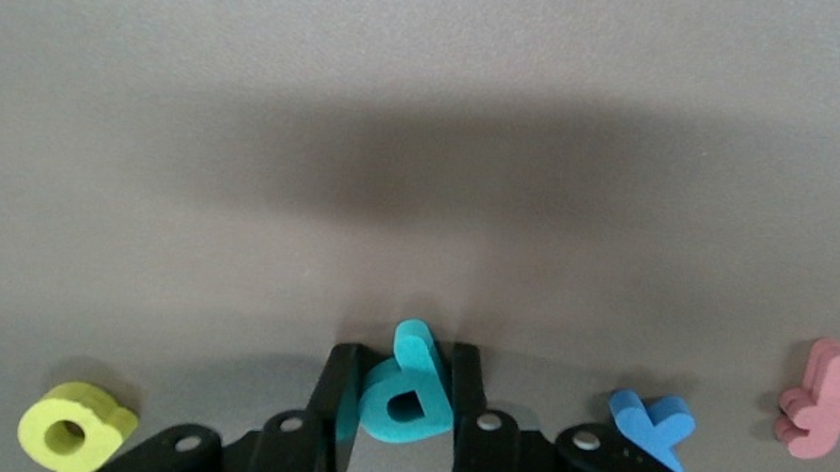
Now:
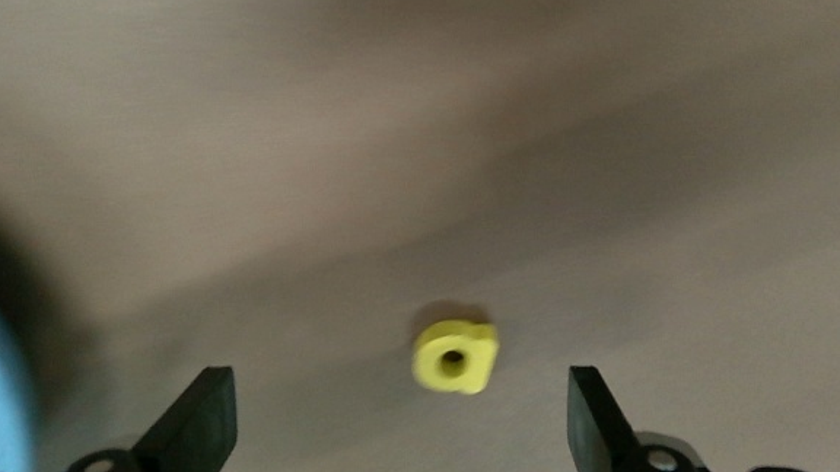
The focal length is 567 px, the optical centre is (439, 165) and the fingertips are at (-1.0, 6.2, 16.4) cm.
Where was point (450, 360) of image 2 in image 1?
[70, 431]
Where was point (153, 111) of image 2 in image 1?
out of view
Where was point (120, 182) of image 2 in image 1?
out of view
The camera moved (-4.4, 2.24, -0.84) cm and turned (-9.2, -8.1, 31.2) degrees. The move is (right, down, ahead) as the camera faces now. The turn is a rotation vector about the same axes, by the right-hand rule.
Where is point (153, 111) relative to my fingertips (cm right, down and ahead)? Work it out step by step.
Match in image 1: out of view, so can't triangulate
Depth by eye ≈ 15.3 cm
Right of the camera = (x - centre x) * depth / focal length = (153 - 439) * 15.3 / 567 = -7.7 cm
Down from the camera = (y - centre y) * depth / focal length = (111 - 165) * 15.3 / 567 = -1.5 cm
From the fingertips = (right, down, depth) - fingertips = (-7.7, -1.5, 15.3) - (-1.0, 6.2, 16.4) = (-6.7, -7.7, -1.1) cm
Between the fingers? no
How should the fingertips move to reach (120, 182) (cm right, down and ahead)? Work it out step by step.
Match in image 1: out of view, so can't triangulate
Depth by eye ≈ 16.0 cm
Right of the camera = (x - centre x) * depth / focal length = (120 - 439) * 16.0 / 567 = -9.0 cm
Down from the camera = (y - centre y) * depth / focal length = (182 - 165) * 16.0 / 567 = 0.5 cm
From the fingertips = (right, down, depth) - fingertips = (-9.0, 0.5, 16.0) - (-1.0, 6.2, 16.4) = (-8.0, -5.7, -0.4) cm
Between the fingers? no
